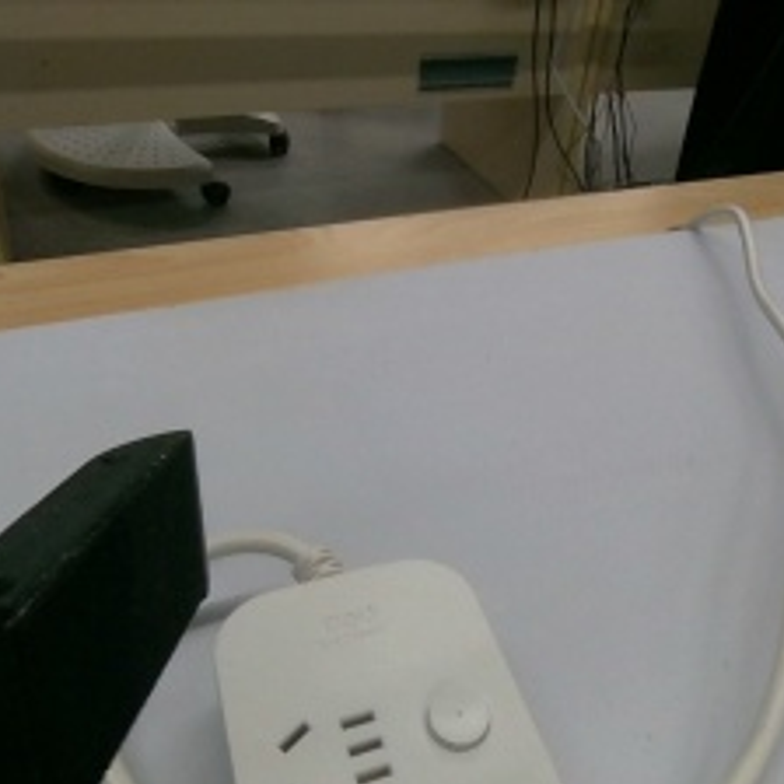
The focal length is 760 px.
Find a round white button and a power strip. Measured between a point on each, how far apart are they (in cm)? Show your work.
Round white button: at (460, 712), depth ~ 17.4 cm
Power strip: at (386, 743), depth ~ 16.9 cm
Offset in the image plane ~ 1.7 cm
Depth offset = 17.4 - 16.9 = 0.5 cm
Straight-line distance = sqrt(offset in the image plane**2 + depth offset**2) = sqrt(1.7**2 + 0.5**2) = 1.8 cm
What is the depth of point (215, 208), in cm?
168.3
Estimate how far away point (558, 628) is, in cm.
24.3
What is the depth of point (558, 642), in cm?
23.9
